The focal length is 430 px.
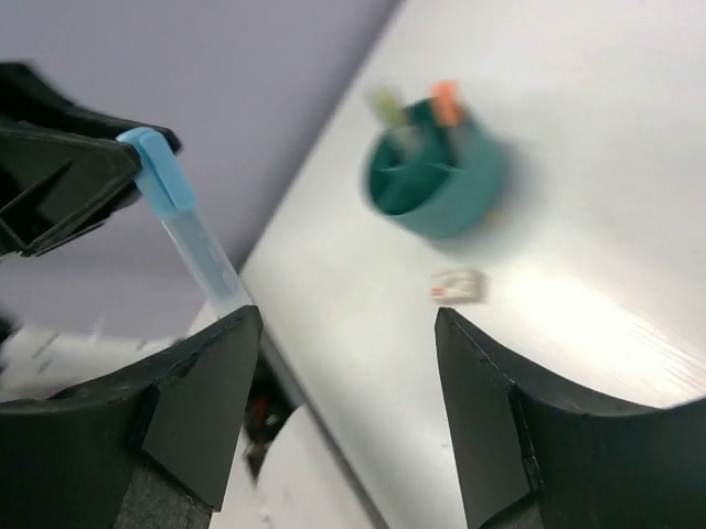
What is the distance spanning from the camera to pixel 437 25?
684mm

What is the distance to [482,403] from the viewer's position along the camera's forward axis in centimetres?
9.1

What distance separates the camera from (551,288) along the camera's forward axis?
41.6 centimetres

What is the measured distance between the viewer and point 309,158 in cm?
82.7

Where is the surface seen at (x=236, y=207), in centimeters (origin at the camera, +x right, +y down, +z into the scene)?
(-24.8, -10.6, 85.2)

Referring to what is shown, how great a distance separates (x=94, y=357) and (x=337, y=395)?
308mm

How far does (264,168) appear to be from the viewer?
845 mm

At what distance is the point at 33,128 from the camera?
0.211 metres

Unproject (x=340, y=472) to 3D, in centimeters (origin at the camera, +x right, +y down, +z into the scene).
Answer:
(-2.7, 25.4, 51.7)

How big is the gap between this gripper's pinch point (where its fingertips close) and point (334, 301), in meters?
0.490

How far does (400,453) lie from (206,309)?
0.573m

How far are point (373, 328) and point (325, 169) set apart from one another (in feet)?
1.102

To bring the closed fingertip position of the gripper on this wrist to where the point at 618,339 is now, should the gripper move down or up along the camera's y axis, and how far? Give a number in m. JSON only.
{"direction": "down", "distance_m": 0.047}

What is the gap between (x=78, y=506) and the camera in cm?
6.2

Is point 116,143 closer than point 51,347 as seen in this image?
Yes

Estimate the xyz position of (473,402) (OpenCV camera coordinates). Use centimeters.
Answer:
(2.5, 3.2, 9.8)

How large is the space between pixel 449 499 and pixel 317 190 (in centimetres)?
52.8

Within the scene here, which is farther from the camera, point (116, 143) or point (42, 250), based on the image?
point (42, 250)

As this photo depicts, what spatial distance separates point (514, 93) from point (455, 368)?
50.0cm

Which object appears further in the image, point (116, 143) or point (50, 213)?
point (50, 213)

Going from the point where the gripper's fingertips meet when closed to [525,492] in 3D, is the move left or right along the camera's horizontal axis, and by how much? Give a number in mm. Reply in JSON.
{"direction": "right", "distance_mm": 32}

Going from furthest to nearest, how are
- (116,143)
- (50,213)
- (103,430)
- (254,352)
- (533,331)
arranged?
(533,331), (50,213), (116,143), (254,352), (103,430)

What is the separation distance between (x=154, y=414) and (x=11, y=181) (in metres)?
0.209

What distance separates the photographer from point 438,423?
1.483 feet

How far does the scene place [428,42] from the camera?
0.686 m

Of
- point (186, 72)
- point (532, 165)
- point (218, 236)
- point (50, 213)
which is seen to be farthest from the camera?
point (218, 236)

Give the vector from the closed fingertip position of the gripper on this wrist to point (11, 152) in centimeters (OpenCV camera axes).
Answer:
(-16.5, -7.2, 6.0)
